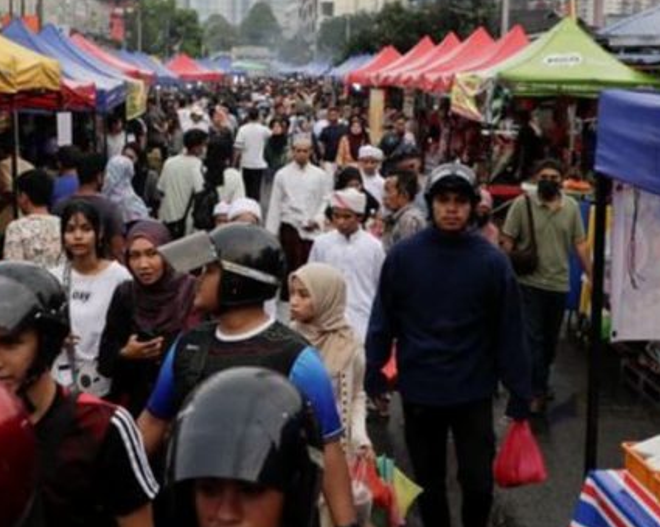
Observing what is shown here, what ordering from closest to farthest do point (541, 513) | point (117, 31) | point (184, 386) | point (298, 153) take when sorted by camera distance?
point (184, 386)
point (541, 513)
point (298, 153)
point (117, 31)

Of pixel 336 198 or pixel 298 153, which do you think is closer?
pixel 336 198

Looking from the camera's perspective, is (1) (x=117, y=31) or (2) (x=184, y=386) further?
(1) (x=117, y=31)

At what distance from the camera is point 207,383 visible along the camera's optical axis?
2.24 m

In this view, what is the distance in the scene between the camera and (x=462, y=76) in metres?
16.5

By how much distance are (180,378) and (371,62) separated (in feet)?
113

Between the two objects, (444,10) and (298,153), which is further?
(444,10)

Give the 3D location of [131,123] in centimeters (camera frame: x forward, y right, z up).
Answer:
(2165, -350, 246)

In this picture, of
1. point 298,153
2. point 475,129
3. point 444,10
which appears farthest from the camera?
point 444,10

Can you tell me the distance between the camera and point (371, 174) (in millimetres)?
11482

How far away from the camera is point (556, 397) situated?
9.53 m

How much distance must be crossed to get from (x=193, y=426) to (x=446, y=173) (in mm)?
3353

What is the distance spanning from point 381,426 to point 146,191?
6484 millimetres

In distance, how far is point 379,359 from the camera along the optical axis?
18.6ft

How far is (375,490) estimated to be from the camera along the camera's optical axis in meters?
5.08

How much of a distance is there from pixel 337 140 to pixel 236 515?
19.2 meters

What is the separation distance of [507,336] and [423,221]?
2.90 meters

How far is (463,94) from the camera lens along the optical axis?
1643cm

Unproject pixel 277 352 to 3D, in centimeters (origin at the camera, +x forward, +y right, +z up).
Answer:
(382, -16, -27)

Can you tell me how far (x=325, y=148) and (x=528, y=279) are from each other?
1324 cm

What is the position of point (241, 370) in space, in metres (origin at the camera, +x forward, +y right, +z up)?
(2.26, -0.16, -0.20)

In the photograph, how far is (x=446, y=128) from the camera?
25.2 meters

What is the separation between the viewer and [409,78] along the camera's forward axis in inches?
972
